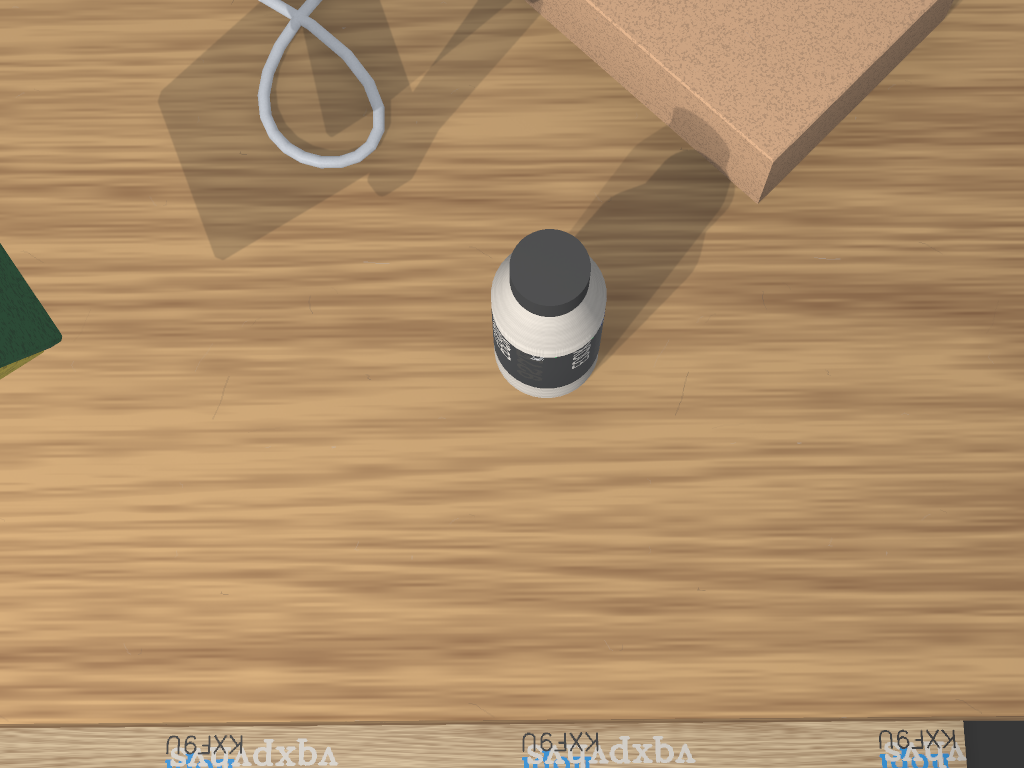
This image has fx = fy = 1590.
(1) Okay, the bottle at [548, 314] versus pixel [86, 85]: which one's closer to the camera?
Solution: The bottle at [548, 314].
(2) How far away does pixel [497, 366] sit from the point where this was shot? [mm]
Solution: 676 mm.
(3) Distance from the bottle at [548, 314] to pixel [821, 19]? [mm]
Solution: 191 mm.
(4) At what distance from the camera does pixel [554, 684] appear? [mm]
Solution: 640 mm.
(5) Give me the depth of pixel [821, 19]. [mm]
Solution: 668 mm.
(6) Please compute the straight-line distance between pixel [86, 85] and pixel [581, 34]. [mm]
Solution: 223 mm.
